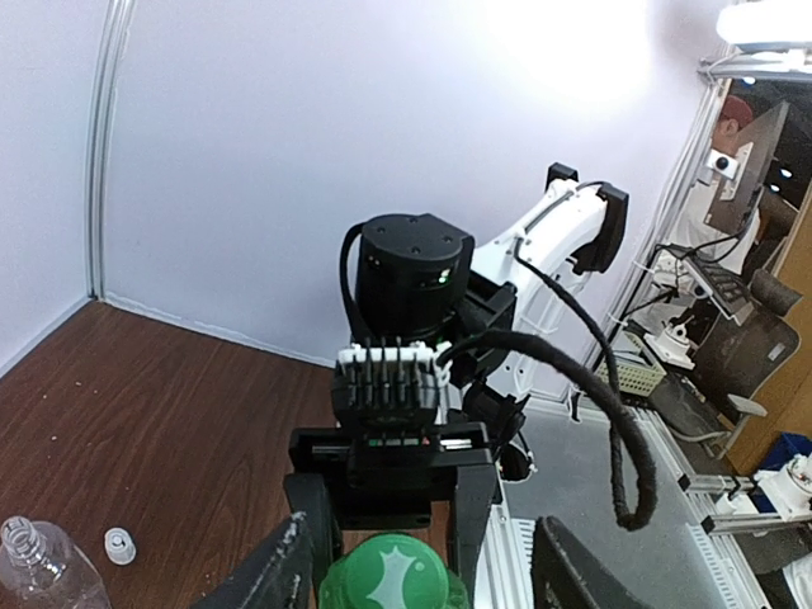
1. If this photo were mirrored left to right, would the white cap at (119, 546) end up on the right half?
yes
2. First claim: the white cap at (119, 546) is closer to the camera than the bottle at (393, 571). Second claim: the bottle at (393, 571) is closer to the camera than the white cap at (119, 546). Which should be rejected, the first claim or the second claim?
the first claim
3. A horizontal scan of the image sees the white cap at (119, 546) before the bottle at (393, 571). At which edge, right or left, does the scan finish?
right
